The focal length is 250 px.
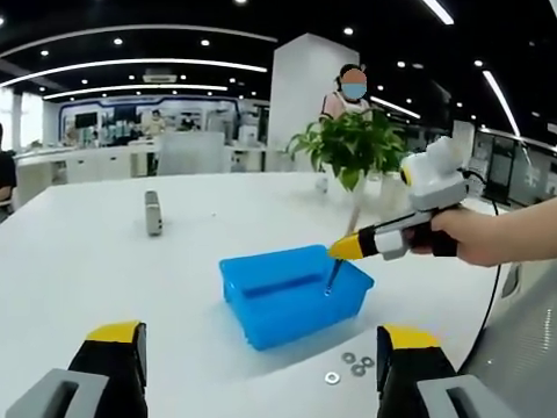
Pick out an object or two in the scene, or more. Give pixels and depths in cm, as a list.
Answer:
- loose washers (357, 370): 20.5 cm

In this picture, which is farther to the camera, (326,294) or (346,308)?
(326,294)

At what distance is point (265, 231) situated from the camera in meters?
0.540

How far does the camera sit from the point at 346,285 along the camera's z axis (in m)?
0.323

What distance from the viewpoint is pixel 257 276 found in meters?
0.325

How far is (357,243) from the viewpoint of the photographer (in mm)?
266

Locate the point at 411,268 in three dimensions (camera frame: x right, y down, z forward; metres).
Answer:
(0.260, 0.116, 0.418)

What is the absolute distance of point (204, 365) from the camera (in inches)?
7.87

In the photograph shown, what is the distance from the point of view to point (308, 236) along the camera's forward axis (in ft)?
1.756

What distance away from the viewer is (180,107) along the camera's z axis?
4.529 m

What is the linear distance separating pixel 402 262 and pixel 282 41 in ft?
12.632

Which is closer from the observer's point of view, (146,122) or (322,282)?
(322,282)

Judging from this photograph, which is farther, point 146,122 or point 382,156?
point 146,122

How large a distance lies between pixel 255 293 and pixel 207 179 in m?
0.759

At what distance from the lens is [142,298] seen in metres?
0.276

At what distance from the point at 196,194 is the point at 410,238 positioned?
68.0 cm

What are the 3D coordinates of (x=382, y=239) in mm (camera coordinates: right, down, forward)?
(113, 33, 248)

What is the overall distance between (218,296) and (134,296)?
119mm
